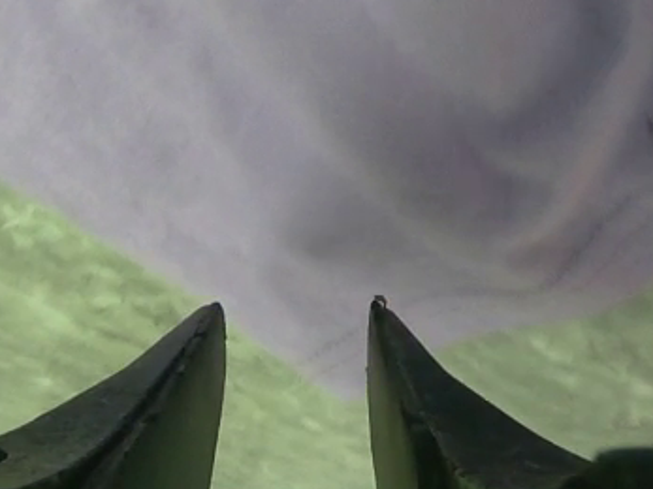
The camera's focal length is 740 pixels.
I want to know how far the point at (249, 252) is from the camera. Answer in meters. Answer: About 0.175m.
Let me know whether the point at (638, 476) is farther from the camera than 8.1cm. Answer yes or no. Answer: no
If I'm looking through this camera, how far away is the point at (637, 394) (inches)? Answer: Maybe 7.9in.
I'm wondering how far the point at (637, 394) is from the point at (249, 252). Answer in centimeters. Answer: About 11.3cm.
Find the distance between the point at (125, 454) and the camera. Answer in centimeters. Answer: 8.0cm from the camera.
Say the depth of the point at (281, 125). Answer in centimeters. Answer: The point at (281, 125) sits about 14.2cm away.
